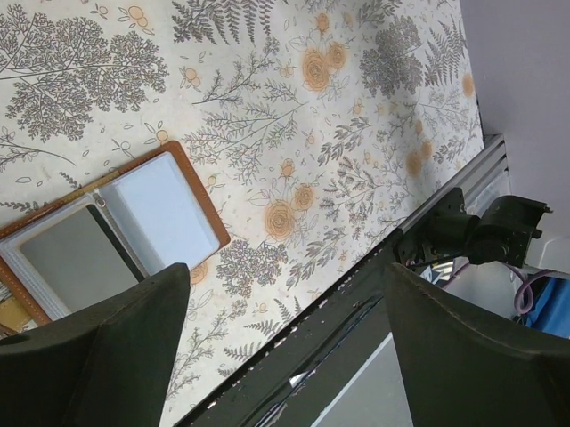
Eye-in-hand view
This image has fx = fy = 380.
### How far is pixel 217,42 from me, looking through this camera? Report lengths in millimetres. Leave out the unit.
349

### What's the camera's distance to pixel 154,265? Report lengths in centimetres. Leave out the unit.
30.7

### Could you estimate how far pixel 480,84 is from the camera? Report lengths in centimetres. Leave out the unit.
73.0

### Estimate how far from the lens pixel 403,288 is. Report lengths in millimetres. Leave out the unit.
123

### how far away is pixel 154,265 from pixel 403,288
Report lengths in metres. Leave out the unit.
0.234

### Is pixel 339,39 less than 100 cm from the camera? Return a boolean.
true

